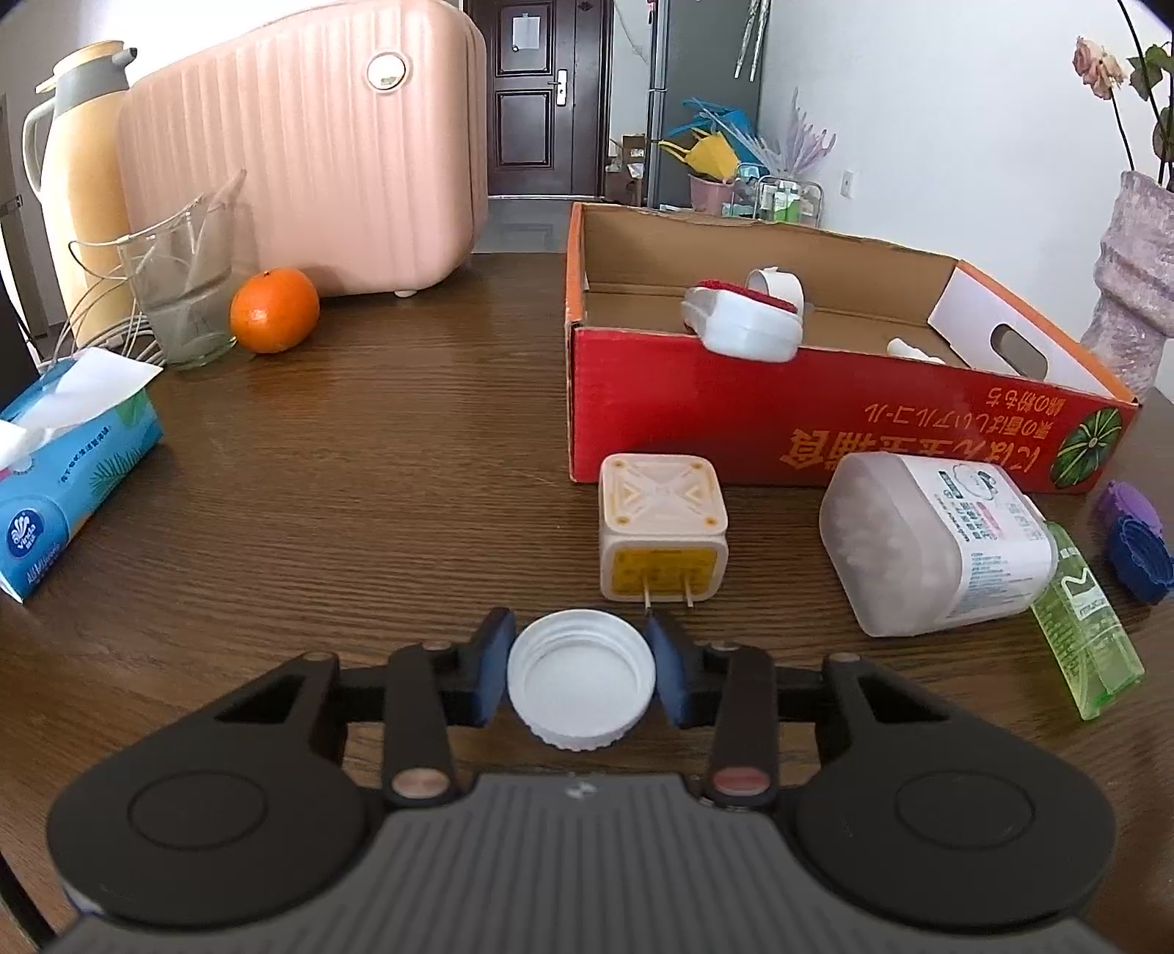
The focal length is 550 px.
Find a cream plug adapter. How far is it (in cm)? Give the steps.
Location: (662, 535)
Endpoints: (599, 529), (726, 529)
Apparent size = 726 - 599 = 127 px
Actual size ≈ 4.0 cm
Depth = focal length · actual size / apparent size = 550 · 4.0 / 127 = 17.3 cm
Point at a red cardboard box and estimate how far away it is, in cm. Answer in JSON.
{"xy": [808, 417], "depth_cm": 20.2}
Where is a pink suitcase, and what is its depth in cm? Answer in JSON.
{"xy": [309, 161], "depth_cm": 29.8}
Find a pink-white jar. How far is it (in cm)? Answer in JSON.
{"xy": [932, 544], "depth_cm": 14.5}
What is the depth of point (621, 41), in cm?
323.2
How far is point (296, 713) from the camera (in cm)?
7.1
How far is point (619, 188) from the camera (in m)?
3.638
